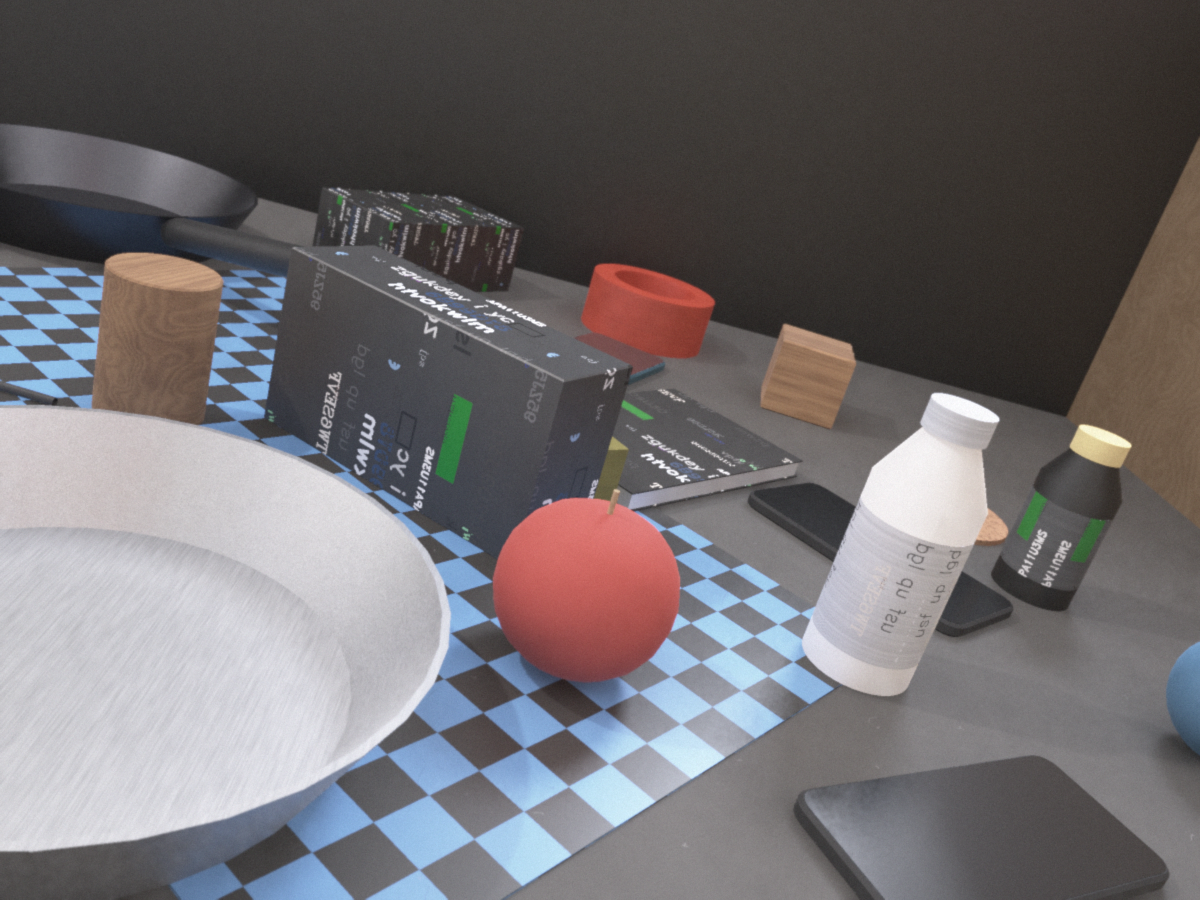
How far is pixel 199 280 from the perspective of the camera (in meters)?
0.511

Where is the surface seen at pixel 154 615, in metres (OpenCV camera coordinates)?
(-0.164, 0.061, 0.382)

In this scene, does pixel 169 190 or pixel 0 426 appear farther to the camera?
pixel 169 190

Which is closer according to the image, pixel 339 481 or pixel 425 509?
pixel 339 481

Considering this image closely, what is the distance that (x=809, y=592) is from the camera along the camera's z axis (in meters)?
0.560

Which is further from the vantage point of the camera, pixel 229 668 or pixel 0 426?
pixel 0 426

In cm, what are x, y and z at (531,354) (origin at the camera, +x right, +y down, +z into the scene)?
(-3.2, -4.4, 47.8)

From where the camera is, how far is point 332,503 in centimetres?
42.6

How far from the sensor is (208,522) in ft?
1.417

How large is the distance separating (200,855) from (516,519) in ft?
0.771

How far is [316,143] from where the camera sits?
3.322 feet

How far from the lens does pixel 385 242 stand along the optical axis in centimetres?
82.8

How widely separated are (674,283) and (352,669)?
25.65 inches

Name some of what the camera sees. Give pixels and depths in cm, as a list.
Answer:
- bottle [903, 551]: 45.2 cm
- phone [978, 836]: 39.0 cm

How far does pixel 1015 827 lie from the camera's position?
40.2 cm

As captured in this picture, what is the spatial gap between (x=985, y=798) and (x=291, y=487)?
0.309 m

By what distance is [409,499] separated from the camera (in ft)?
1.708

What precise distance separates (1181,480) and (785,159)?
1.531 ft
